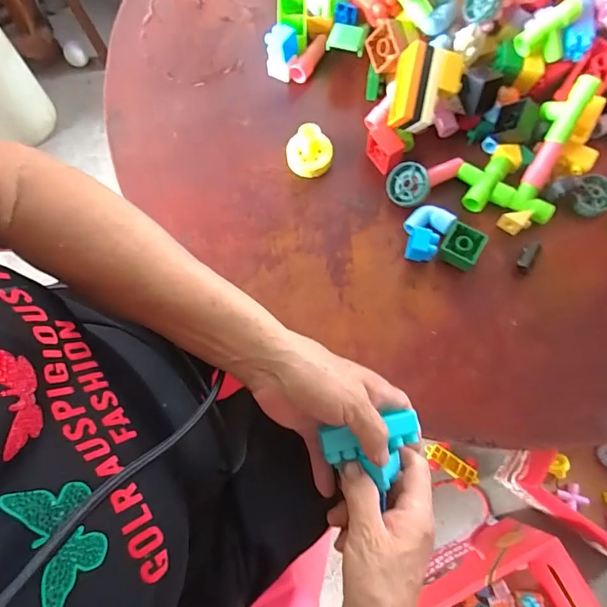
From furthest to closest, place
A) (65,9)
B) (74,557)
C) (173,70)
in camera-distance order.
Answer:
(65,9)
(173,70)
(74,557)

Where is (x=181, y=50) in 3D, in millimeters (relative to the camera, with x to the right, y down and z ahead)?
(-139, -287, 513)

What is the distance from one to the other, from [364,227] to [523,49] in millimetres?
234

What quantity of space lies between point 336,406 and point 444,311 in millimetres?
184

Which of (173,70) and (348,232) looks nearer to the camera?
(348,232)

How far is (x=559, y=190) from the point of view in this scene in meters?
0.40

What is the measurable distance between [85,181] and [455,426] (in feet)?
1.11

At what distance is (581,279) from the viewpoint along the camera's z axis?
40.8 centimetres

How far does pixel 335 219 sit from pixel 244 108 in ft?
0.54

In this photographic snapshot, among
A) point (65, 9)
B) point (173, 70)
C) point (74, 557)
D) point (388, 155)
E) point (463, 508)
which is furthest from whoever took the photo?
point (65, 9)

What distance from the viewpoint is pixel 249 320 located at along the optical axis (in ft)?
0.89

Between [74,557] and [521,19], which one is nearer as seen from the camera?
[74,557]

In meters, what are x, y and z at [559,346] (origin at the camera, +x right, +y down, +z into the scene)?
(0.230, 0.039, 0.383)

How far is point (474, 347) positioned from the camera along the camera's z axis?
1.274 feet

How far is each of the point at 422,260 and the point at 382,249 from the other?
40 mm

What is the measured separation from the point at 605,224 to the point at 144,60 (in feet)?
1.72

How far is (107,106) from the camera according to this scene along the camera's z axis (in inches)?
18.90

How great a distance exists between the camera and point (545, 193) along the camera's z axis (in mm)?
410

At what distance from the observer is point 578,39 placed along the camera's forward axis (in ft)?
1.41

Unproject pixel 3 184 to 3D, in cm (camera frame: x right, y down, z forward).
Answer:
(-18.0, -7.1, 26.5)

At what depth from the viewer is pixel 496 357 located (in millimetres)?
383

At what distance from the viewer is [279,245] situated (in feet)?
1.38

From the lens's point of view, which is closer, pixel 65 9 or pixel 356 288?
pixel 356 288
